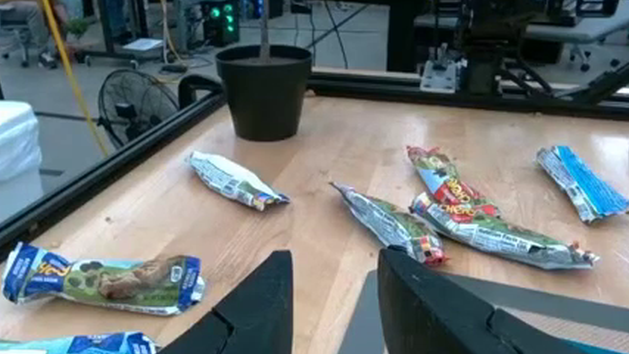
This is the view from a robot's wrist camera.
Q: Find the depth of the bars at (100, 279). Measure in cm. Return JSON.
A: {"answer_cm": 31.0}
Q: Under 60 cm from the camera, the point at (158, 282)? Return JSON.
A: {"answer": true}
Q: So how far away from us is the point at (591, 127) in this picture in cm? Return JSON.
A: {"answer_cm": 63.9}
